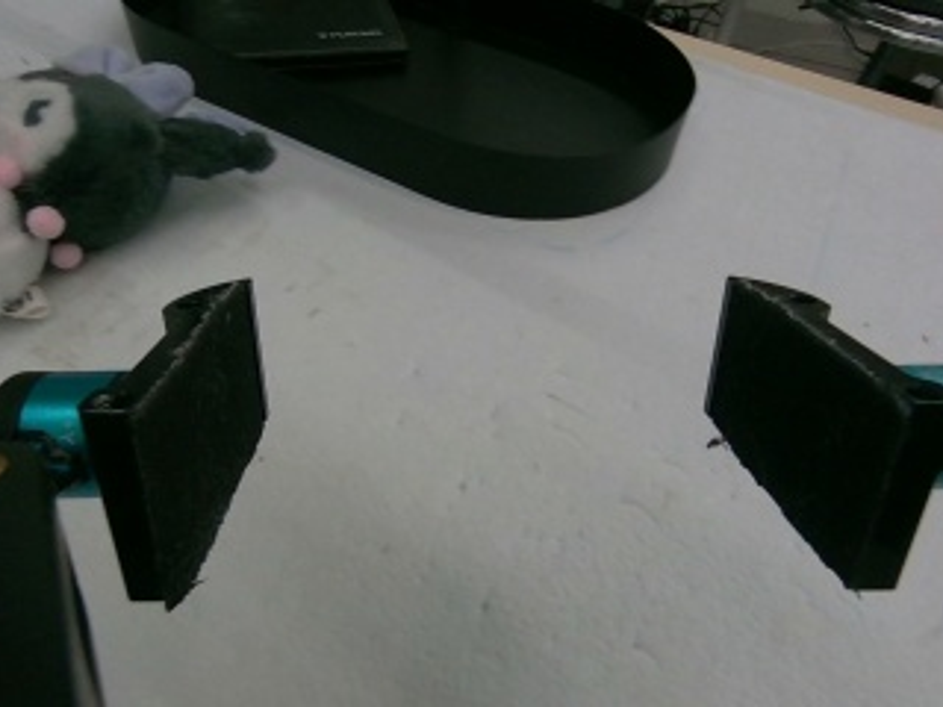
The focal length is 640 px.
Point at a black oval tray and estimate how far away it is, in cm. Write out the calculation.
Location: (520, 122)
Edge pixels: (225, 108), (688, 108)
Apparent size = 688 - 225 = 463 px
Physical size ~ 20.9 cm
Depth = focal length * physical size / apparent size = 640 * 20.9 / 463 = 28.9 cm
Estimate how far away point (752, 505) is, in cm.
18.0
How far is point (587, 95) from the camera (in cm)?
32.3
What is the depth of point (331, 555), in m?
0.164
